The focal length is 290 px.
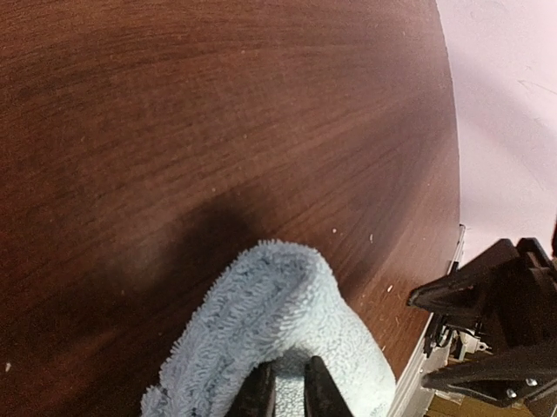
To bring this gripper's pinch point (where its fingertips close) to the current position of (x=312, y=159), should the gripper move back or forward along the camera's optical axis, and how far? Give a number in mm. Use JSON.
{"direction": "forward", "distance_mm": 41}

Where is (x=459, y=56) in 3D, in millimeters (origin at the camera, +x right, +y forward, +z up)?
(306, 402, 284)

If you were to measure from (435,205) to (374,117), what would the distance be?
0.204 m

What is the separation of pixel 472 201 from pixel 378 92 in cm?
48.7

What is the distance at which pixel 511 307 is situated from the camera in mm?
151

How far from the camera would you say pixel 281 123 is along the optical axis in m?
0.116

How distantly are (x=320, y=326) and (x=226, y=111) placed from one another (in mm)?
80

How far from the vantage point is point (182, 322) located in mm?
90

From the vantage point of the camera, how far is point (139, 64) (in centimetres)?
7.0

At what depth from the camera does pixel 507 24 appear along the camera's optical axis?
1.088ft

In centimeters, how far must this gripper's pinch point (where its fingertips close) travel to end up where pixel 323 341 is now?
1.5

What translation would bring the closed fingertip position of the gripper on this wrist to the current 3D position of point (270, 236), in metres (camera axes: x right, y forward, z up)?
(-0.007, 0.025, 0.045)

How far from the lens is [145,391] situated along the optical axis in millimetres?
79

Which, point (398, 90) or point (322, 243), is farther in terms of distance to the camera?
point (398, 90)

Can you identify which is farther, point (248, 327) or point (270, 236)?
point (270, 236)

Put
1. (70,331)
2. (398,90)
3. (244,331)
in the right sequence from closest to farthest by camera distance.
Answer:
(70,331) < (244,331) < (398,90)

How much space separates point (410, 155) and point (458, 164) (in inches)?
11.72

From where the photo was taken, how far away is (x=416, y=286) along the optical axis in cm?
30.3

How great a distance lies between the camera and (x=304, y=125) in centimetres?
12.7

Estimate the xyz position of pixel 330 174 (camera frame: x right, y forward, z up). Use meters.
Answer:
(0.023, 0.146, 0.022)

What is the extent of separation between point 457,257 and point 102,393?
2.064 feet

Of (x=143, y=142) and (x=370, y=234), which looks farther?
(x=370, y=234)

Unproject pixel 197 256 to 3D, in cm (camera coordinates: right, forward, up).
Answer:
(-2.9, 9.3, -1.3)

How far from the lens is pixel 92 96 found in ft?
0.202

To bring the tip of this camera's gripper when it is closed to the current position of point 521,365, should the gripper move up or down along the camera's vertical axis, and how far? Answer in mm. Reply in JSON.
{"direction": "down", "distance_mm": 22}

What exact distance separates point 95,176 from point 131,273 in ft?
0.096

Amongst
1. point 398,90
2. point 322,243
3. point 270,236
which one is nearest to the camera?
point 270,236
